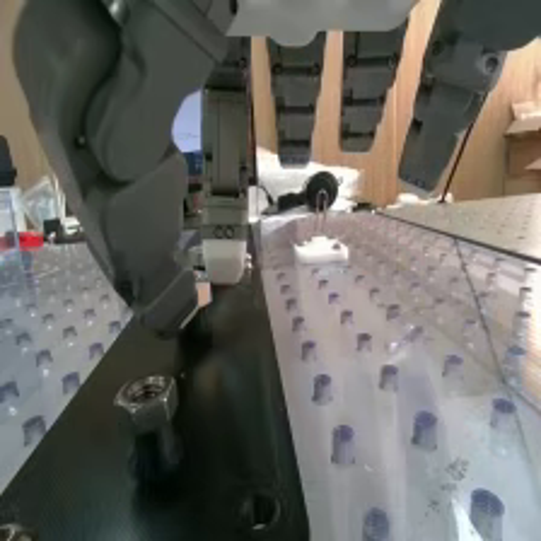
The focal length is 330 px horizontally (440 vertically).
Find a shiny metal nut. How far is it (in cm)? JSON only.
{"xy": [150, 402], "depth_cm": 7.6}
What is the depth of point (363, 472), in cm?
8.5
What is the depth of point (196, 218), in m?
1.042
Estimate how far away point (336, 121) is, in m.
2.648
